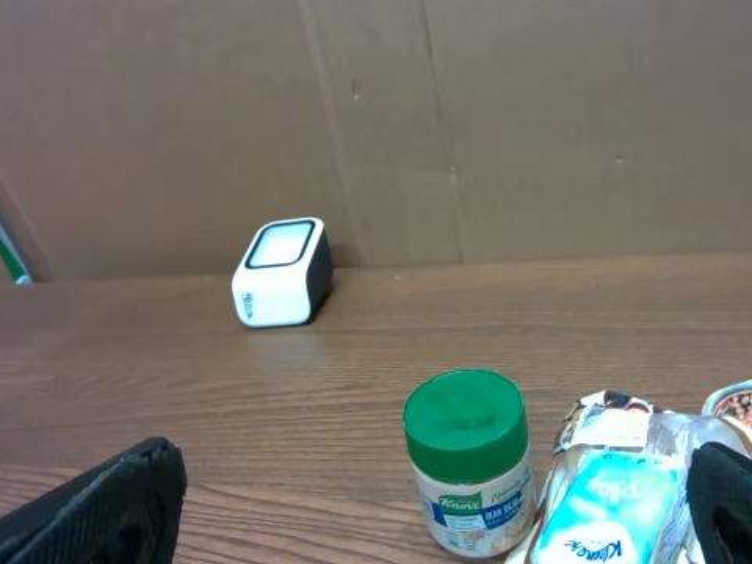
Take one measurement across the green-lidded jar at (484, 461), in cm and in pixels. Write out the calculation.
True size ≈ 5.7 cm
Endpoints: (416, 470), (528, 456)
Size in pixels = √((528 - 416)² + (470 - 456)²) = 113 px
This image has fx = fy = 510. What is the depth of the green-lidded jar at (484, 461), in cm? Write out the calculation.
Distance from the camera = focal length · true size / size in pixels = 510 · 5.7 / 113 = 25.7 cm
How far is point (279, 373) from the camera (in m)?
0.49
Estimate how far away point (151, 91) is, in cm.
67.5
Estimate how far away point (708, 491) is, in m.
0.09
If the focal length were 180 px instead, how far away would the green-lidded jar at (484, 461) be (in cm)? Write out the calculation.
Distance from the camera = focal length · true size / size in pixels = 180 · 5.7 / 113 = 9.1 cm
